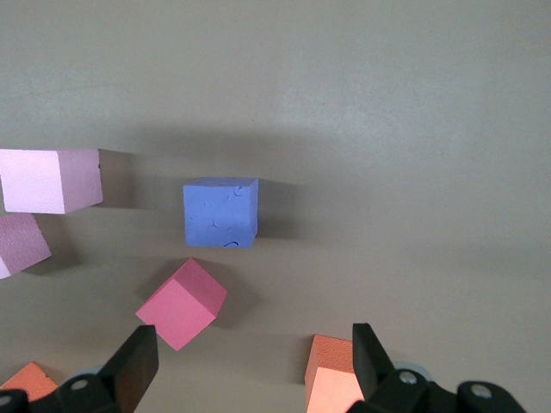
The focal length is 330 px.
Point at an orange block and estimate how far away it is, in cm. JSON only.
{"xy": [333, 391], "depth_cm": 34.3}
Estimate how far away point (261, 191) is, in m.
0.36
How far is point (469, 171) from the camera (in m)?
0.34
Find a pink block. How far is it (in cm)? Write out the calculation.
Pixel: (186, 303)
Opposite edges: (163, 285), (206, 326)
Size in pixels = sqrt((206 - 163)^2 + (326 - 285)^2) = 59 px
True size: about 5.9 cm
Depth = focal length * true size / size in pixels = 330 * 5.9 / 59 = 33.0 cm
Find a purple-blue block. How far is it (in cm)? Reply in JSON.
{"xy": [220, 206], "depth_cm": 30.7}
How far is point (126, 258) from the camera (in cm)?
38.7
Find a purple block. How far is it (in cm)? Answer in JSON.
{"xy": [23, 249], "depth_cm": 35.6}
